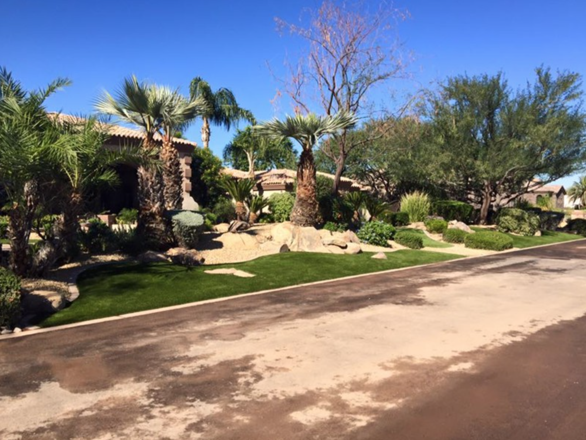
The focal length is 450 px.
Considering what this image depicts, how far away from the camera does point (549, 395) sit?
4.93 metres

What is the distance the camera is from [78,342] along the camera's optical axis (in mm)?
6883

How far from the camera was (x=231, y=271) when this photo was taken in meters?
13.0

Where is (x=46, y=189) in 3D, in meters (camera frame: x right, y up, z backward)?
(-5.97, 0.75, -10.99)

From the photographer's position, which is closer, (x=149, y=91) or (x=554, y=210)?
(x=149, y=91)

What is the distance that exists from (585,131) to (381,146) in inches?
489

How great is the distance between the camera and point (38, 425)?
14.1 feet

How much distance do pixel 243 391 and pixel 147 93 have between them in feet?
39.5

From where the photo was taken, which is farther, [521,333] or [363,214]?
[363,214]

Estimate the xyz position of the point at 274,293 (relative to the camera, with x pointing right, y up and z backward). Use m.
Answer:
(-0.44, -1.75, -10.83)

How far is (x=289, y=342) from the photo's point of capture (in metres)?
6.85

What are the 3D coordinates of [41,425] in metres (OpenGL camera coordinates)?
(-2.37, -1.94, -4.30)

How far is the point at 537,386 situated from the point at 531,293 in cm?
626

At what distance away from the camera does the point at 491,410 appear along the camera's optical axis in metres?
4.57

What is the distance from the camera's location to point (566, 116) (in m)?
26.4

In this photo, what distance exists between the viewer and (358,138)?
103 feet

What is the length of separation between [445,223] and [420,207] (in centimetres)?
352

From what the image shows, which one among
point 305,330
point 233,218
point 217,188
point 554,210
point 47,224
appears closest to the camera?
point 305,330

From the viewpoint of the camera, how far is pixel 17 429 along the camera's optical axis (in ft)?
13.8

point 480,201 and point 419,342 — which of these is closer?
point 419,342

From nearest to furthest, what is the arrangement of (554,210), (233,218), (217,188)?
1. (233,218)
2. (217,188)
3. (554,210)

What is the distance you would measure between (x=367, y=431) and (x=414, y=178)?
99.1ft

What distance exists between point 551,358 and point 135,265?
10.6 meters
